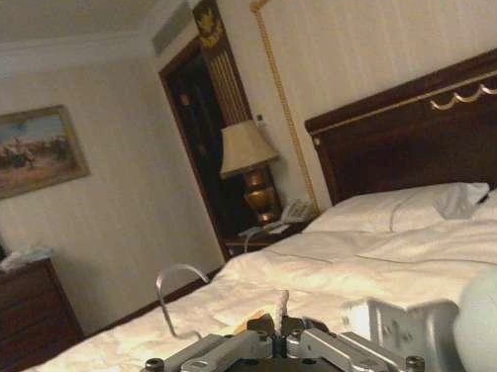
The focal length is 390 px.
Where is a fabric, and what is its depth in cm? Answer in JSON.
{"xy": [415, 208], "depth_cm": 171.5}
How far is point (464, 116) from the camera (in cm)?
172.8
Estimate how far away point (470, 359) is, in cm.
23.2
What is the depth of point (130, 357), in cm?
129.8
